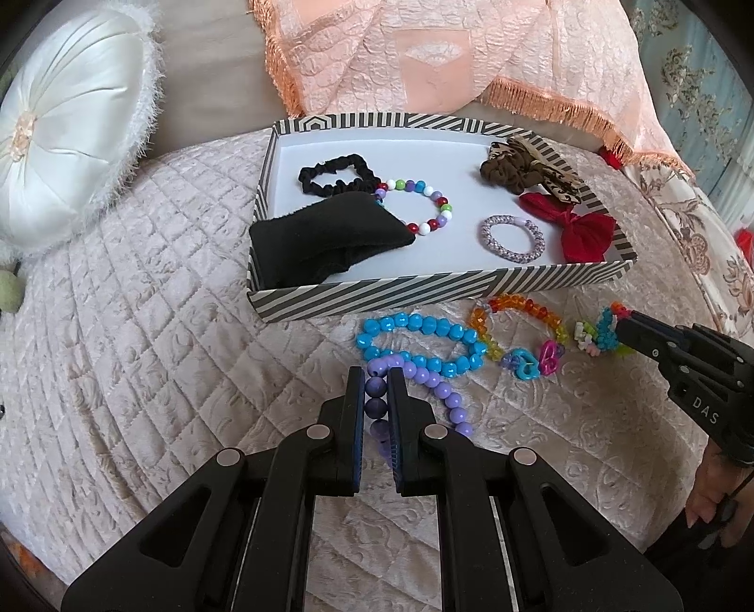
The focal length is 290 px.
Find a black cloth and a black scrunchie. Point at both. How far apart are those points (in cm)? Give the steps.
Black cloth: pixel (297, 249), depth ≈ 15.5 cm
Black scrunchie: pixel (367, 183), depth ≈ 23.4 cm
Difference in the image plane ≈ 8.4 cm
Depth difference = 23.4 - 15.5 = 7.9 cm
Distance = √(difference in the image plane² + depth difference²) = √(8.4² + 7.9²) = 11.5 cm
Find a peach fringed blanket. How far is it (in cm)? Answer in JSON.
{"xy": [399, 68], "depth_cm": 28.9}
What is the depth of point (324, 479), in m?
0.063
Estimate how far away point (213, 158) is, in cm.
29.1
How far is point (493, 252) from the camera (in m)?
0.217
